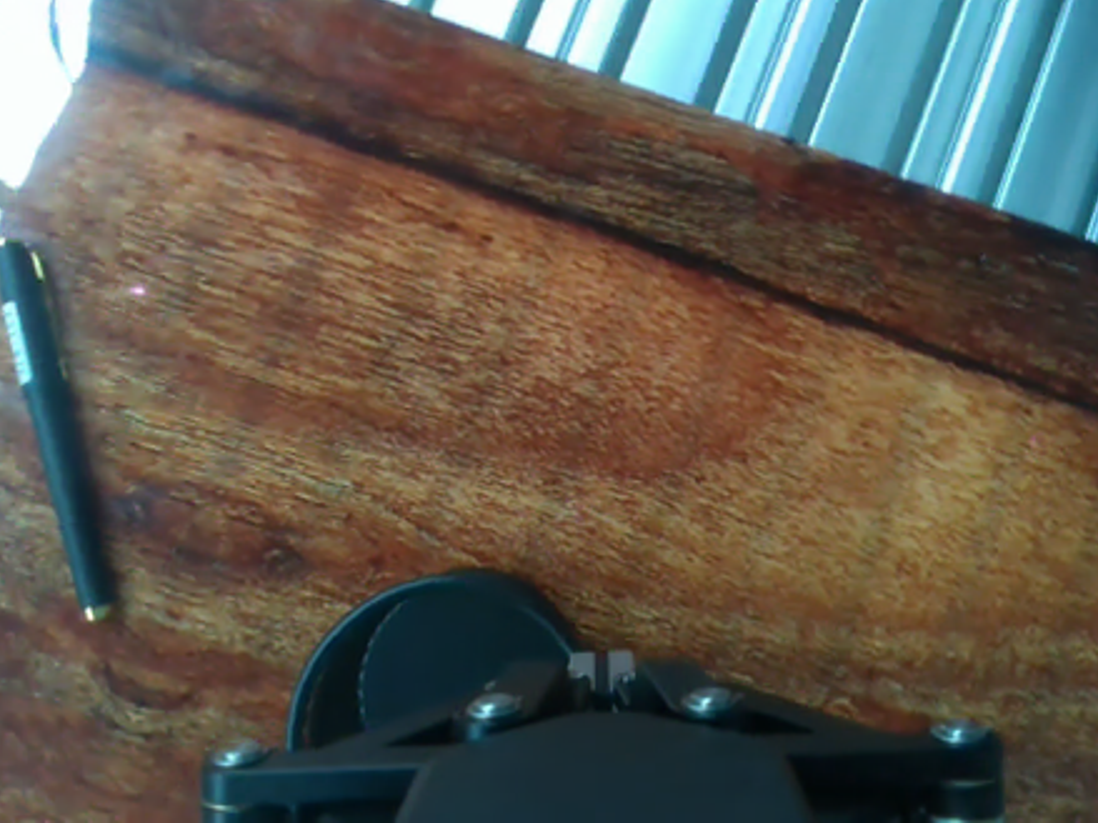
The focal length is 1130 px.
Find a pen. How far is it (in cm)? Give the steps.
Position in the image: (23, 286)
Edges: (11, 241), (98, 618)
Span in the image = √((98 - 11)² + (618 - 241)²) = 387 px
Real span ≈ 14.1 cm
Distance from the camera = focal length · real span / span in the image = 1130 · 14.1 / 387 = 41.2 cm
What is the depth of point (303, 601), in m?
0.415
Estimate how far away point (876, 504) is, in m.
0.432
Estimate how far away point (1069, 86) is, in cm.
46.2
